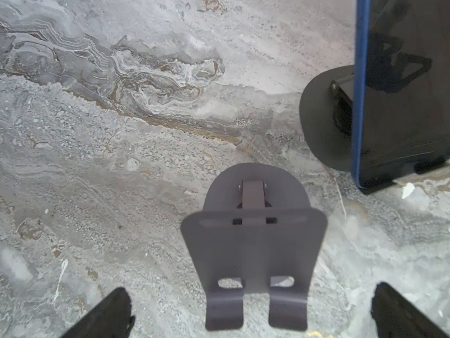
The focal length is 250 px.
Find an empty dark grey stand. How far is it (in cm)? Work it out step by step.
Location: (252, 248)
Edges: (186, 246), (320, 247)
Size in the image = √((320 - 186)² + (247 - 246)²) = 134 px
Physical size ≈ 5.8 cm
Depth = focal length × physical size / size in the image = 250 × 5.8 / 134 = 10.8 cm
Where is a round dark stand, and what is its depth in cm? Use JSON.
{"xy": [325, 114], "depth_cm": 20.0}
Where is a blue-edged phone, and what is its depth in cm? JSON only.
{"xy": [412, 57], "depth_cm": 11.0}
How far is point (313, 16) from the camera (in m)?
0.220
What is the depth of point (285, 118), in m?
0.202
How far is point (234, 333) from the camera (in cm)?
17.4
